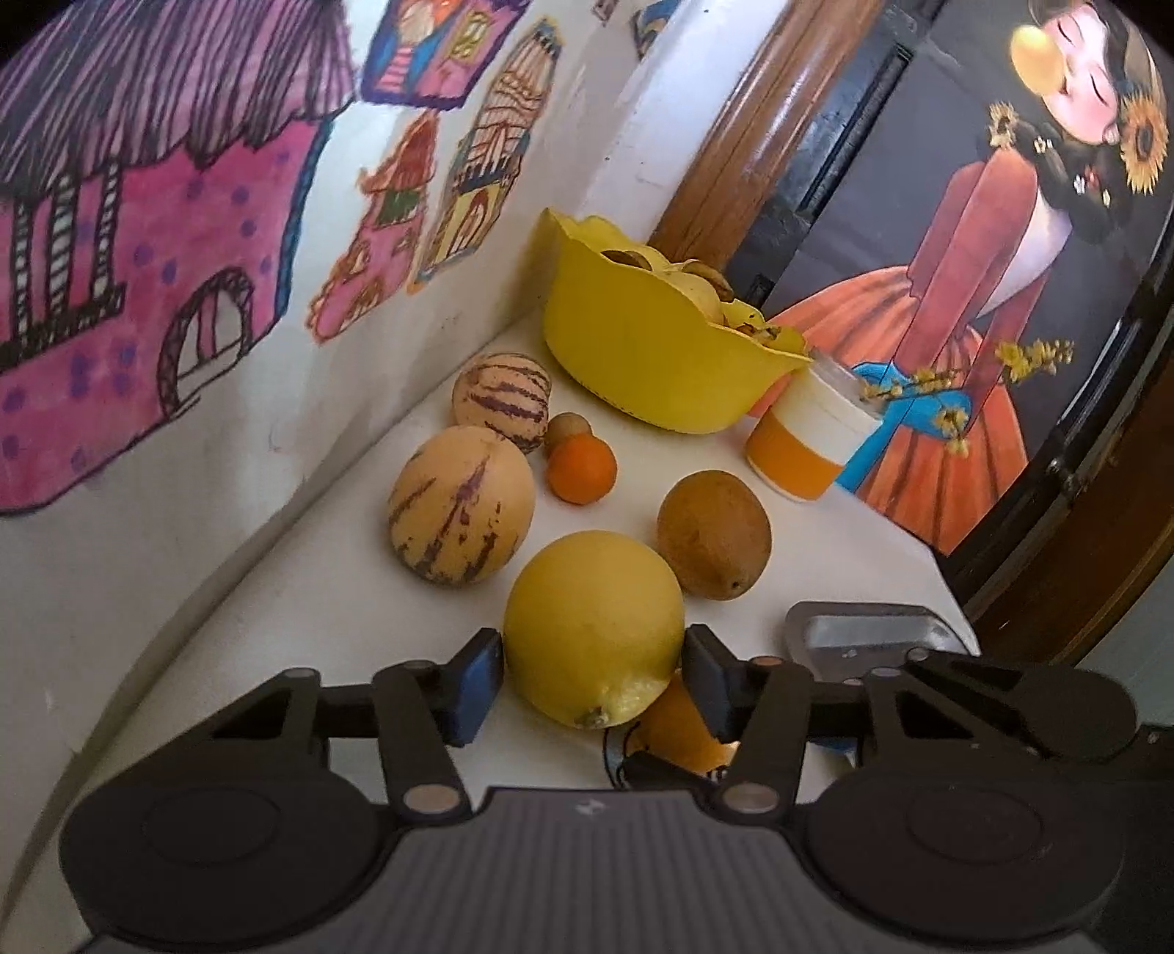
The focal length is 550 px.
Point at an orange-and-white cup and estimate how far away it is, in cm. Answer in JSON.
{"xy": [800, 445], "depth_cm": 38.5}
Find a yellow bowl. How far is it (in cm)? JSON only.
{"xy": [629, 336], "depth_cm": 31.0}
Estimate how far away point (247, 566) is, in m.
0.133
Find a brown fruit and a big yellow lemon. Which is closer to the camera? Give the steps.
Brown fruit: at (711, 521), depth ≈ 23.0 cm
Big yellow lemon: at (593, 630), depth ≈ 13.4 cm
Compare the depths: 13.4 < 23.0
Answer: big yellow lemon
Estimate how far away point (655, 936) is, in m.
0.037
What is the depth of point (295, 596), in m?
0.141
